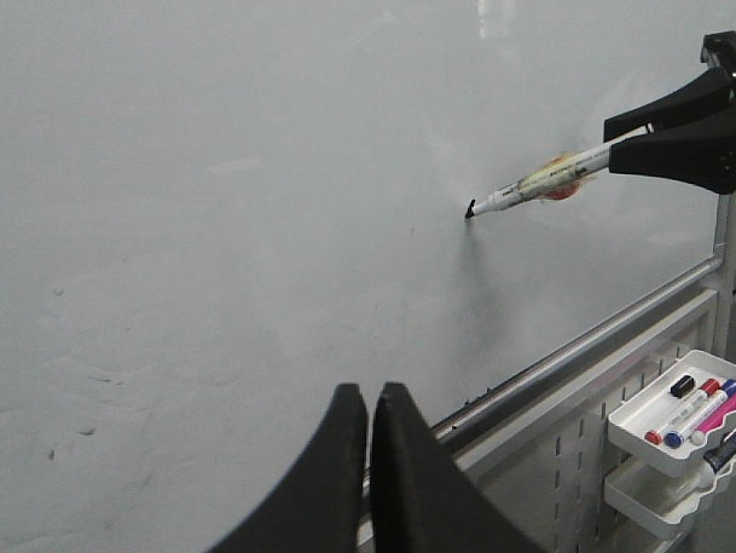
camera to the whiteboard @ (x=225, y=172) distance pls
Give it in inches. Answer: ~12.0 inches
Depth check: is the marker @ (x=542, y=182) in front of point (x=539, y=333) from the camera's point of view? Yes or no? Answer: yes
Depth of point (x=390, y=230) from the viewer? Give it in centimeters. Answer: ~38.5 centimeters
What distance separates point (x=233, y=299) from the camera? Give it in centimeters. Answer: ~32.7 centimeters
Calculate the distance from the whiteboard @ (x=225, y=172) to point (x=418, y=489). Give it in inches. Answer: ~10.0 inches
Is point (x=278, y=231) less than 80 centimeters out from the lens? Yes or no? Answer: yes
